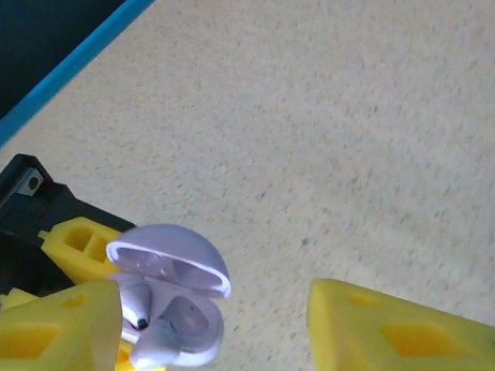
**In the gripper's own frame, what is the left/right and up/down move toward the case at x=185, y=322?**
0.9 centimeters left, 4.8 centimeters down

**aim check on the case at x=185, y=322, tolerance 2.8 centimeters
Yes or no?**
No

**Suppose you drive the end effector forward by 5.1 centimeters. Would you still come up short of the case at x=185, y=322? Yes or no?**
No

